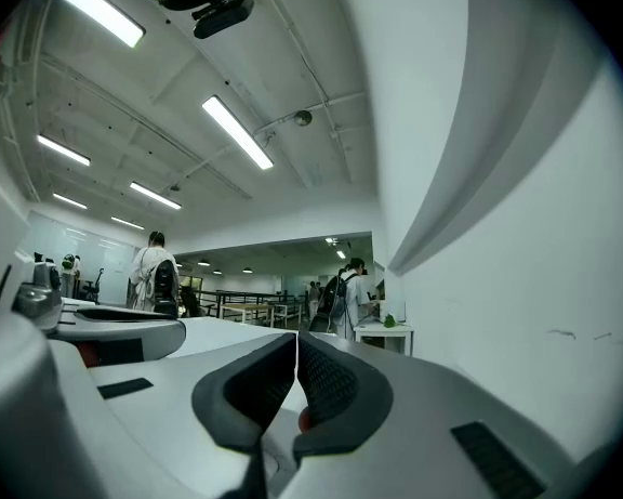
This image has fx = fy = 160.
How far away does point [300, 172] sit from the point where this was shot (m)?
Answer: ~2.770 m
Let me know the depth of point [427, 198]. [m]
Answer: ~0.609 m
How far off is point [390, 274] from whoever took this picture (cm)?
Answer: ~234.3 cm
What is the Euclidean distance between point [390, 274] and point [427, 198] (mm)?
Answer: ~1963 mm
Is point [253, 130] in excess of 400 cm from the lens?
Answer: no
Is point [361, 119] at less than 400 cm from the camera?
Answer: yes
